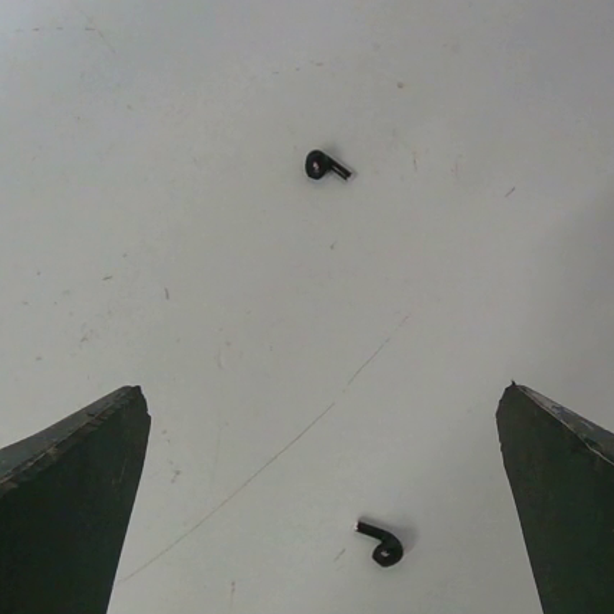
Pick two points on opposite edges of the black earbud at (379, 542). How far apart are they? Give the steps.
Real size ~ 3.1 cm
Endpoints: (358, 521), (398, 561)
Apparent size = sqrt((398 - 358)**2 + (561 - 521)**2) = 57 px
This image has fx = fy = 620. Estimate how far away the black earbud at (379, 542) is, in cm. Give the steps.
Depth = focal length * real size / apparent size = 620 * 3.1 / 57 = 33.7 cm
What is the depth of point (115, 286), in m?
0.379
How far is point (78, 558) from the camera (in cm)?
10.8
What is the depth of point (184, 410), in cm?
36.7
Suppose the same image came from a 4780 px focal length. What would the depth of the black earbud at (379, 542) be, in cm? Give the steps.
Depth = focal length * real size / apparent size = 4780 * 3.1 / 57 = 260.0 cm
